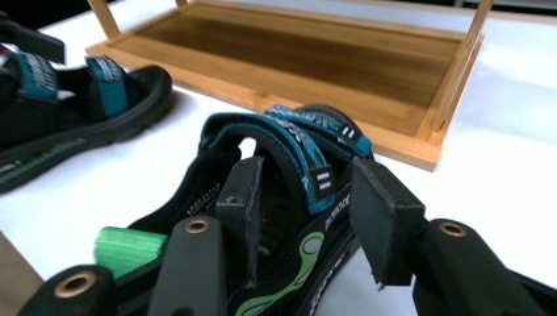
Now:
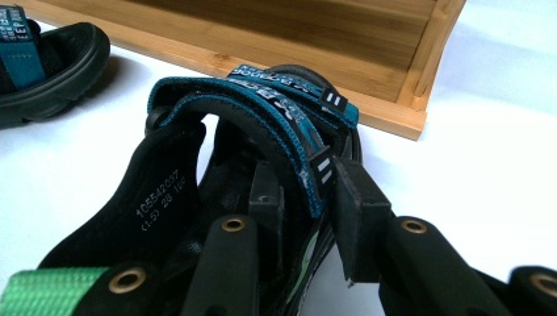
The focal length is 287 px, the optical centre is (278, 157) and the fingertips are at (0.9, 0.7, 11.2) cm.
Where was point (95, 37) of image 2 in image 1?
[162, 77]
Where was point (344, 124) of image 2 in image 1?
[356, 152]
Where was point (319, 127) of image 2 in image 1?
[335, 154]
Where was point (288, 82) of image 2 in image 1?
[311, 118]
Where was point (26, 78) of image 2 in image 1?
[114, 109]
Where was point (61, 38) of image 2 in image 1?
[133, 78]
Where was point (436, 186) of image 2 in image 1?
[449, 213]
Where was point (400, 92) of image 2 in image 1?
[418, 127]
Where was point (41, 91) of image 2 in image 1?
[123, 118]
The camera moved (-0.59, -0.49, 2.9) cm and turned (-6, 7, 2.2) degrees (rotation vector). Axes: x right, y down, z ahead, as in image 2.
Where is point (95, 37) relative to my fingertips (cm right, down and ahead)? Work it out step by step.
Match in image 1: (162, 77)
Lens distortion: small, but the parallax is too slight for a reliable depth
Estimated depth ≈ 21.1 cm
Right of the camera ≈ -13.6 cm
Down from the camera ≈ -8.9 cm
Offset = (right, down, depth) − fingertips = (-13.6, -8.9, 21.1) − (0.9, 0.7, 11.2) = (-14.5, -9.6, 9.9) cm
Between the fingers? no
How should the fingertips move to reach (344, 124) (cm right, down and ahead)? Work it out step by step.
Match in image 1: (356, 152)
Lens distortion: small
With the camera's turn undone = (356, 152) rotated by (6, -7, -2.2) degrees = (319, 120)
Shift in x = 319 − 344 = -25 px
Pixels from centre = 319 − 278 = 41 px
Depth = (focal length × move right − pixels from centre × move ahead) ÷ shift = (287 × (-0.59) − 41 × 2.9) ÷ (-25) = (-169.33 − 118.9) ÷ (-25) = -288.23 ÷ (-25) = 11.5 cm
Right of the camera = (x − centre x) × depth ÷ focal length = (344 − 278) × 11.5 ÷ 287 = 2.6 cm
Down from the camera = (y − centre y) × depth ÷ focal length = (124 − 157) × 11.5 ÷ 287 = -1.3 cm
Offset = (right, down, depth) − fingertips = (2.6, -1.3, 11.5) − (0.9, 0.7, 11.2) = (1.7, -2.0, 0.3) cm
Between the fingers? no
